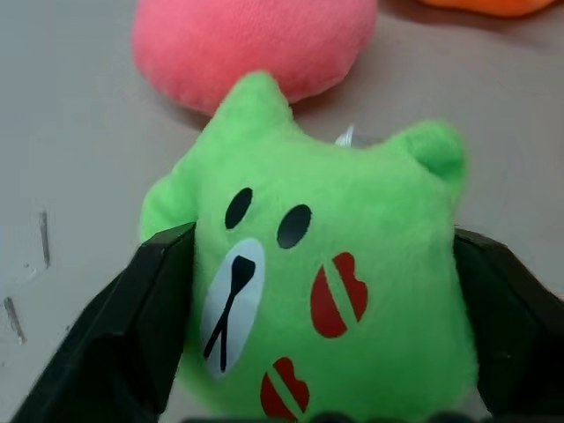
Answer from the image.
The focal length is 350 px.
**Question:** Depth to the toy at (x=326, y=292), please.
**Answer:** 69 mm.

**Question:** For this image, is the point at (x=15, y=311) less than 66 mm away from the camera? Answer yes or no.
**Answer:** No.

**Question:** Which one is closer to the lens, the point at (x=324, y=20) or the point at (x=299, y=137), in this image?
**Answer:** The point at (x=299, y=137).

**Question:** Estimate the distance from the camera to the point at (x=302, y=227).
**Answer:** 73 mm.

